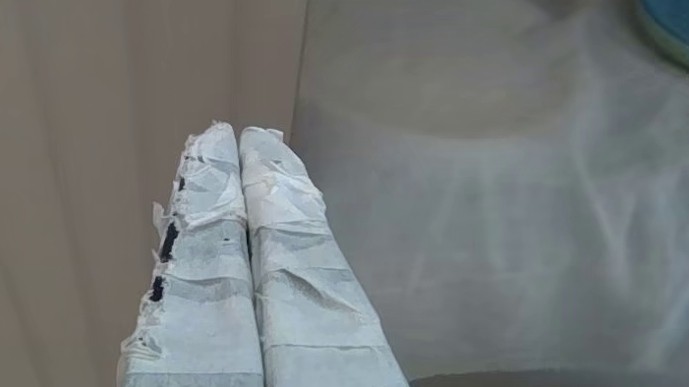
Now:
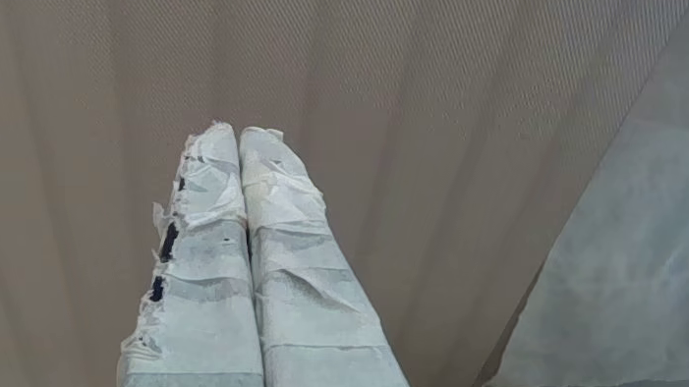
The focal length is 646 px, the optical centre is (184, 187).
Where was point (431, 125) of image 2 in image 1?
[86, 142]
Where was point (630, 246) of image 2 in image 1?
[373, 252]
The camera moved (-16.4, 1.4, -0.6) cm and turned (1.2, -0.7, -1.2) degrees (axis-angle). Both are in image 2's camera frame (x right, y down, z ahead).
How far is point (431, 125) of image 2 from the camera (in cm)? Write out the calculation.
In image 1: (86, 142)
Lens distortion: small
Without the rotation = (86, 142) rotated by (-1.2, 0.7, 1.2) degrees = (95, 154)
Disparity in x = 95 − 431 = -336 px
Pixels from centre = 95 − 184 = -89 px
Depth = (focal length × move right − pixels from centre × move ahead) / disparity = (646 × (-16.4) − (-89) × (-0.6)) / (-336) = (-10594.4 − 53.4) / (-336) = -10647.8 / (-336) = 31.7 cm
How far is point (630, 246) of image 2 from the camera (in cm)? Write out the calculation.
In image 1: (373, 252)
Lens distortion: small
Without the rotation = (373, 252) rotated by (-1.2, 0.7, 1.2) degrees = (381, 270)
Disparity in x = 381 − 630 = -249 px
Pixels from centre = 381 − 184 = 197 px
Depth = (focal length × move right − pixels from centre × move ahead) / disparity = (646 × (-16.4) − 197 × (-0.6)) / (-249) = (-10594.4 − (-118.2)) / (-249) = -10476.2 / (-249) = 42.1 cm
